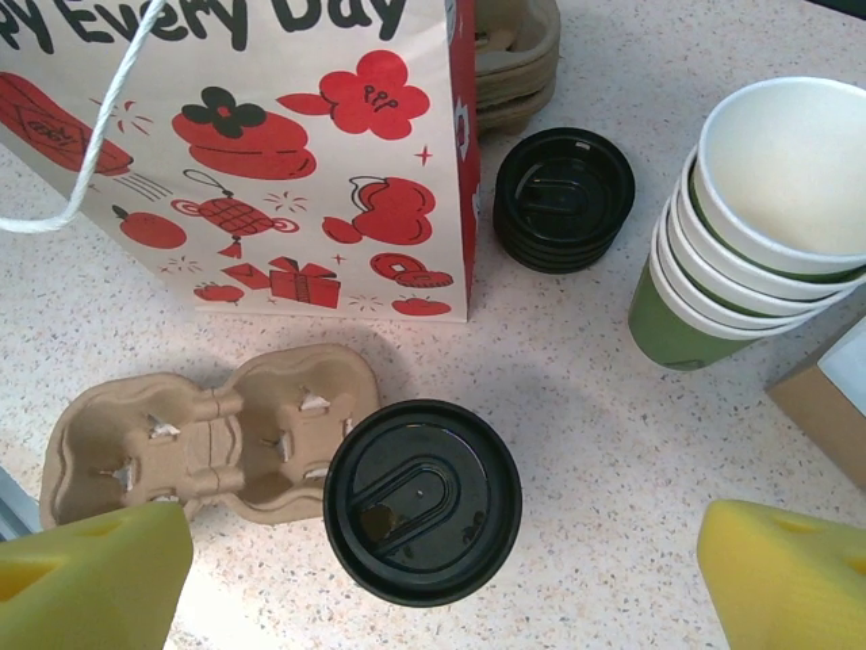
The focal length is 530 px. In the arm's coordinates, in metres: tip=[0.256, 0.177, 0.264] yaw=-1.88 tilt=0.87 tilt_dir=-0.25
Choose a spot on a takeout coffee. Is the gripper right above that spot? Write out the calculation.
Takeout coffee: at (422, 501)
Going straight down, the gripper lands at: (467, 545)
Offset right in the picture ≈ -0.019 m
Offset up in the picture ≈ 0.018 m
Picture right, in the arm's axes = (cos(yaw), sin(yaw)) = (cos(-1.88), sin(-1.88)) = (-0.304, -0.953)
Picture up, in the arm's axes = (-sin(yaw), cos(yaw)) = (0.953, -0.304)
Move = offset right × picture right + offset up × picture up = -0.019 × (-0.304, -0.953) + 0.018 × (0.953, -0.304) = (0.023, 0.013) m
Target = tip + move = (0.256, 0.177) + (0.023, 0.013) = (0.279, 0.190) m
Length of the move = √(0.023² + 0.013²) = 0.026 m
Lined up (within 0.02 m)? 0.026 ≥ 0.02, so no
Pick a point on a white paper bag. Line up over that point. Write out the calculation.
White paper bag: at (271, 149)
Going straight down, the gripper lands at: (467, 545)
Offset right in the picture ≈ -0.076 m
Offset up in the picture ≈ 0.153 m
Picture right, in the arm's axes = (cos(yaw), sin(yaw)) = (cos(-1.88), sin(-1.88)) = (-0.304, -0.953)
Picture up, in the arm's axes = (-sin(yaw), cos(yaw)) = (0.953, -0.304)
Move = offset right × picture right + offset up × picture up = -0.076 × (-0.304, -0.953) + 0.153 × (0.953, -0.304) = (0.169, 0.026) m
Target = tip + move = (0.256, 0.177) + (0.169, 0.026) = (0.425, 0.203) m
Length of the move = √(0.169² + 0.026²) = 0.171 m
Lined up to begin with (within 0.02 m)? 0.171 ≥ 0.02, so no
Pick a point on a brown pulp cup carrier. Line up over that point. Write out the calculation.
Brown pulp cup carrier: at (203, 434)
Going straight down, the gripper lands at: (467, 545)
Offset right in the picture ≈ -0.163 m
Offset up in the picture ≈ 0.066 m
Picture right, in the arm's axes = (cos(yaw), sin(yaw)) = (cos(-1.88), sin(-1.88)) = (-0.304, -0.953)
Picture up, in the arm's axes = (-sin(yaw), cos(yaw)) = (0.953, -0.304)
Move = offset right × picture right + offset up × picture up = -0.163 × (-0.304, -0.953) + 0.066 × (0.953, -0.304) = (0.112, 0.135) m
Target = tip + move = (0.256, 0.177) + (0.112, 0.135) = (0.368, 0.312) m
Length of the move = √(0.112² + 0.135²) = 0.175 m
Lined up to begin with (within 0.02 m)? 0.175 ≥ 0.02, so no
